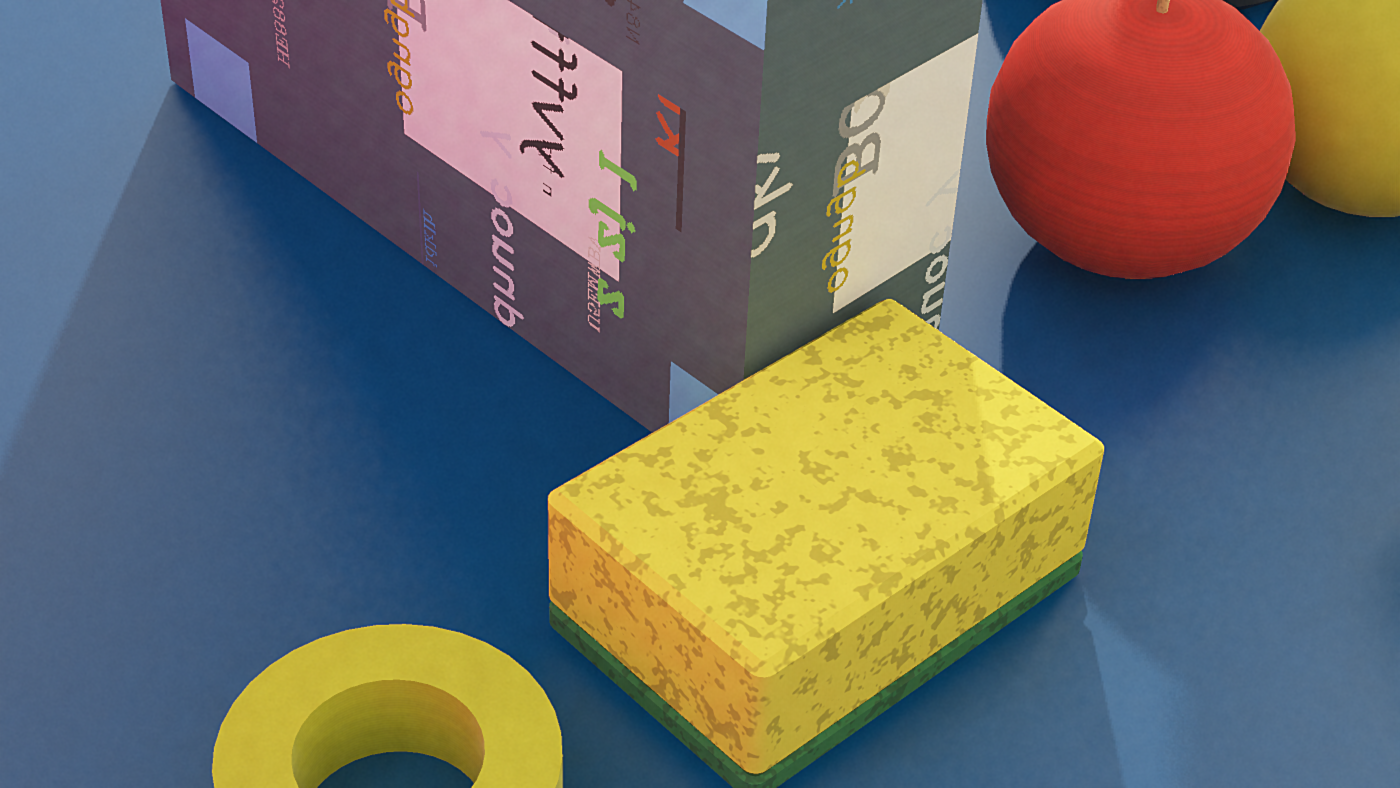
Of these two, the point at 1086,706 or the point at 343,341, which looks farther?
the point at 343,341

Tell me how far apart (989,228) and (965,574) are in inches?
5.39

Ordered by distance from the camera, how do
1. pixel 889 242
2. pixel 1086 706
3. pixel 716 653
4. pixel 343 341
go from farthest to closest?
pixel 343 341
pixel 889 242
pixel 1086 706
pixel 716 653

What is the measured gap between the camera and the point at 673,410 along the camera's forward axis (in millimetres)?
474

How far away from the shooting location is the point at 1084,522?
447 millimetres

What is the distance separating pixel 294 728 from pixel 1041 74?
210 mm

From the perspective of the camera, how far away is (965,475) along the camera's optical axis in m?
0.428

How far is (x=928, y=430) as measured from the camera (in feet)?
1.433

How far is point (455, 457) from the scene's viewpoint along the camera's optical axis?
47.8 centimetres

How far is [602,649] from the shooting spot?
43.3cm

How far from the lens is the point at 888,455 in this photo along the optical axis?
0.431 meters

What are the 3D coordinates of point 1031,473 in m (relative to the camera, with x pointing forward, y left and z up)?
(0.429, -0.060, -0.014)

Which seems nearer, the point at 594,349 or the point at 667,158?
the point at 667,158

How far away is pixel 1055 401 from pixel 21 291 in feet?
0.727

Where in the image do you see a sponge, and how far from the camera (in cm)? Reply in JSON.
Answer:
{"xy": [818, 541], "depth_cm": 41.4}

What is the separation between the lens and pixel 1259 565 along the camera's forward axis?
46.3cm

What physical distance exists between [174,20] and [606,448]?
0.528 ft

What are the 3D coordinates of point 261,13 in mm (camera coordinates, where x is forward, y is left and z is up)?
(524, 96, 84)
